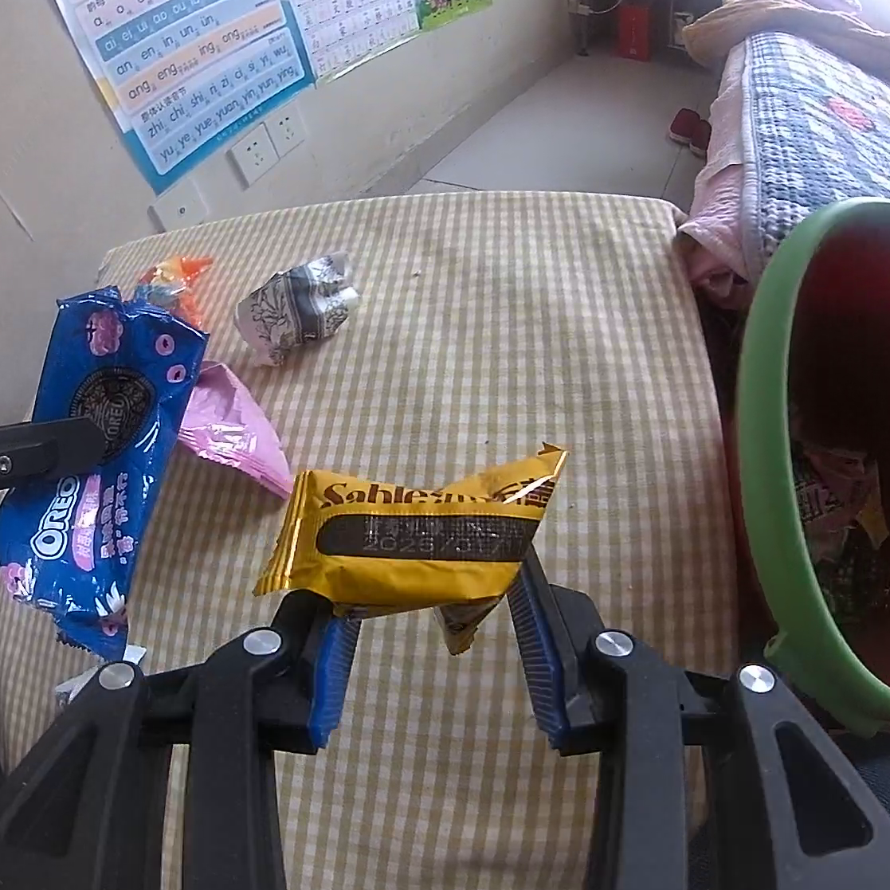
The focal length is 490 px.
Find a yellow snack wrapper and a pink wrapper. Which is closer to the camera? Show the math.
Yellow snack wrapper: at (374, 547), depth ≈ 8.9 cm
Pink wrapper: at (227, 429), depth ≈ 22.3 cm
Compare the depths: 8.9 < 22.3
Closer: yellow snack wrapper
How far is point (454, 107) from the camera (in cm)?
116.3
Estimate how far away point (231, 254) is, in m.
0.382
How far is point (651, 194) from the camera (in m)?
1.033
